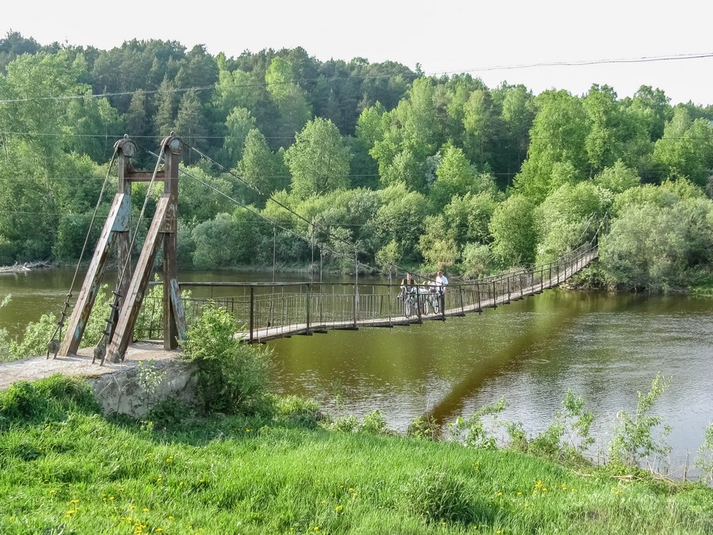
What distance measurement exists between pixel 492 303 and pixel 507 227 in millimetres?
19648

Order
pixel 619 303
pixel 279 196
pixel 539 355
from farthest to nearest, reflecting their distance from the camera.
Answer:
pixel 279 196
pixel 619 303
pixel 539 355

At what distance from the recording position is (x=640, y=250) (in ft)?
99.6

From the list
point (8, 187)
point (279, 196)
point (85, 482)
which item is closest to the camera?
point (85, 482)

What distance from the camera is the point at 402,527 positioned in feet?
15.1

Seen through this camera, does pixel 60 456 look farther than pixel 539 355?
No

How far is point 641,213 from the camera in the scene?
30.8 meters

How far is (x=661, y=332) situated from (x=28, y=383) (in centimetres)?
1830

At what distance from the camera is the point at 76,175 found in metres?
40.5

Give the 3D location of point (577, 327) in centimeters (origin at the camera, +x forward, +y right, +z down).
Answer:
(2133, 720, 196)

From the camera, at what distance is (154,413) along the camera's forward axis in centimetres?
709

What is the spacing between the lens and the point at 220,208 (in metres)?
43.5

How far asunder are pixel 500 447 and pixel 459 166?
39.1 meters

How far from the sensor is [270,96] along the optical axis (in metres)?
66.1

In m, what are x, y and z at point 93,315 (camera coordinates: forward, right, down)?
(11.43, -4.58, 0.83)

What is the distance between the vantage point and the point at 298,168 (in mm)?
50062

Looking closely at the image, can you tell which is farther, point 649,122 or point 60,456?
point 649,122

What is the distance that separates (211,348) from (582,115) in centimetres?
4560

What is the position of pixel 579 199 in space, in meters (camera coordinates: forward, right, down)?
(35.09, 11.94, -3.65)

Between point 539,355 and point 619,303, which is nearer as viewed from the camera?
point 539,355

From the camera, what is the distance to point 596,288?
32.2m

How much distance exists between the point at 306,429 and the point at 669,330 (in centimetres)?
1590

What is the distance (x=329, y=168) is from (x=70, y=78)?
1865cm
